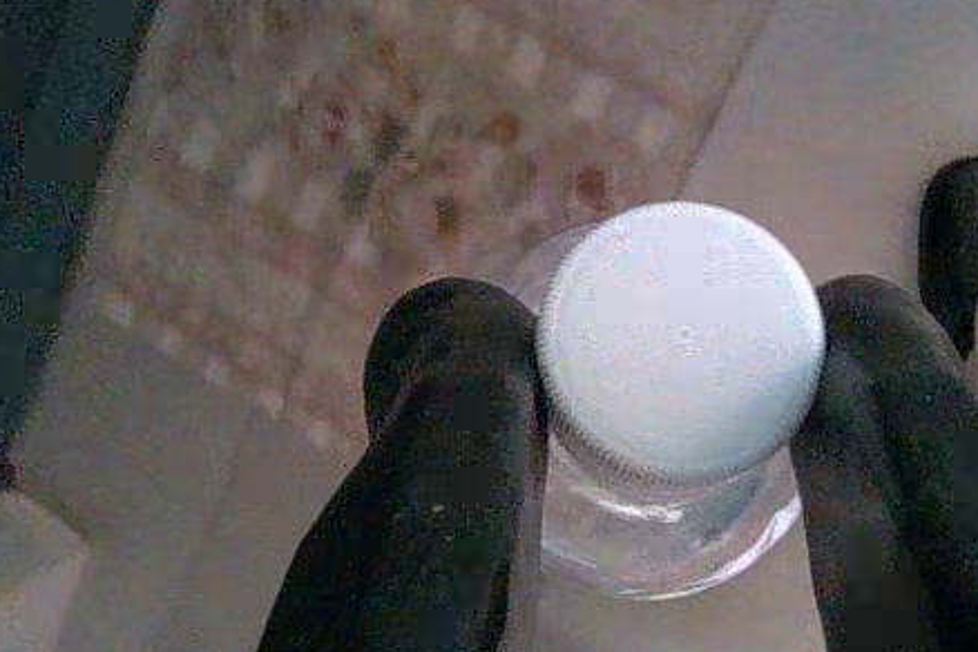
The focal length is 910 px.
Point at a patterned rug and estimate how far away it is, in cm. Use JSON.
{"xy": [465, 65], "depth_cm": 65.7}
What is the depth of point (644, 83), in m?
0.636
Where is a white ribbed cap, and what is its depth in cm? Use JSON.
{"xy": [679, 338], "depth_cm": 8.6}
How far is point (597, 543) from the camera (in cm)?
11.1
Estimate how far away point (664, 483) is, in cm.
8.5
